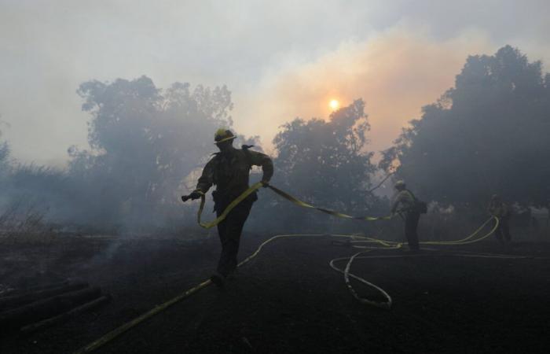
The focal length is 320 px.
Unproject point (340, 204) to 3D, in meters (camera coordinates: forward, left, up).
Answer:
(24.02, -4.95, -2.04)

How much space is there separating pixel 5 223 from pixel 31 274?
9222 millimetres

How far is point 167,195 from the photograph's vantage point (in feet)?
103

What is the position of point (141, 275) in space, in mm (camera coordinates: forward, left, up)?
(5191, 2184, -1608)

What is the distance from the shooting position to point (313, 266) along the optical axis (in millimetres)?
6203

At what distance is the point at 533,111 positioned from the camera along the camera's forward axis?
19.2 metres

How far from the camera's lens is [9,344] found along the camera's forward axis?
2.59 meters

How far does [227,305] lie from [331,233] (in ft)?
63.7

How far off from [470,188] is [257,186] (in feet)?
64.8

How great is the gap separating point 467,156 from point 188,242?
18.7m

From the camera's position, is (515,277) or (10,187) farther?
(10,187)

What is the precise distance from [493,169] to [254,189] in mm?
20059

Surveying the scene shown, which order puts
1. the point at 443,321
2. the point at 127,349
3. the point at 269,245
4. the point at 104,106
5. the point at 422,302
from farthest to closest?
the point at 104,106 > the point at 269,245 > the point at 422,302 > the point at 443,321 > the point at 127,349

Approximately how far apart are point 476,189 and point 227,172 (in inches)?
792

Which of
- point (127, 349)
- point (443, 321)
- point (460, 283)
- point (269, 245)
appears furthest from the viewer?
point (269, 245)

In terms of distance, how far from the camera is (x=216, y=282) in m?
3.91

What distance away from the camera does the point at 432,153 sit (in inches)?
850

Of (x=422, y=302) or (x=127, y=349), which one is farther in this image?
(x=422, y=302)

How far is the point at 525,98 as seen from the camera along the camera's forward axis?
19.9 m

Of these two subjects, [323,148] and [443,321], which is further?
[323,148]

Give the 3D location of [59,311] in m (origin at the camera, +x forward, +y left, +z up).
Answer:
(3.23, 2.19, -1.37)

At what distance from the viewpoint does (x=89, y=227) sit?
16.0 meters

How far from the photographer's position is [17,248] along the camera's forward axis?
6.61 metres
